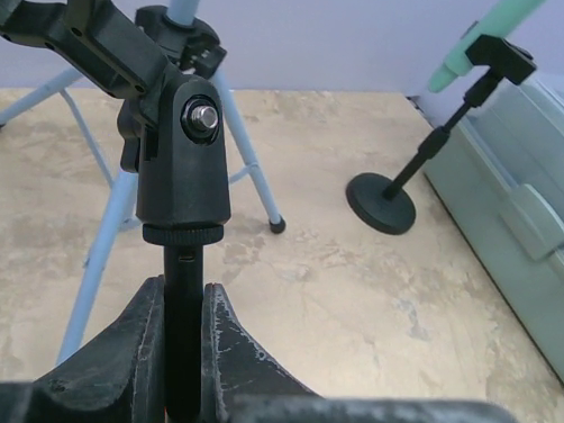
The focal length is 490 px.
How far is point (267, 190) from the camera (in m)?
0.544
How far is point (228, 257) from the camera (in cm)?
56.8
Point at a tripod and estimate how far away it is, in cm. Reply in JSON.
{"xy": [181, 21], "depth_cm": 32.9}
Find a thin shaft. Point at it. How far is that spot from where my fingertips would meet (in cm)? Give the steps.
Where the fingertips would meet: pixel (188, 290), depth ≈ 14.8 cm
Thin shaft: pixel (436, 140), depth ≈ 62.3 cm
Ahead = object depth - fingertip depth = 62.3 - 14.8 = 47.5 cm
Right of the fingertips ≈ 29.6 cm
Down from the fingertips ≈ -11.5 cm
Straight-line distance = √(ahead² + right² + down²) = √(47.5² + 29.6² + (-11.5)²) = 57.1 cm
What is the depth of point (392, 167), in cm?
79.8
